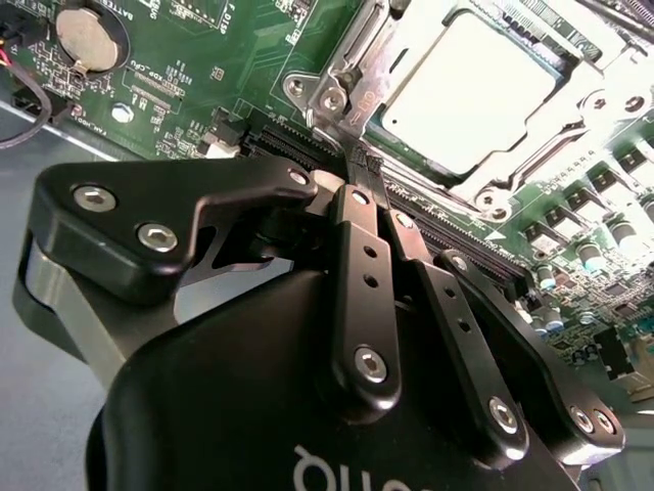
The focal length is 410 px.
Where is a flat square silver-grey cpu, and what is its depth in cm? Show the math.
Position in the image: (472, 91)
Opposite edges: (429, 156), (513, 44)
Size in the image = sqrt((513 - 429)^2 + (156 - 44)^2) = 140 px
Actual size ≈ 4.2 cm
Depth = focal length * actual size / size in the image = 410 * 4.2 / 140 = 12.3 cm
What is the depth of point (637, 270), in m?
0.18
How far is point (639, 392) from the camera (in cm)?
19.6
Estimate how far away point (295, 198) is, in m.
0.11
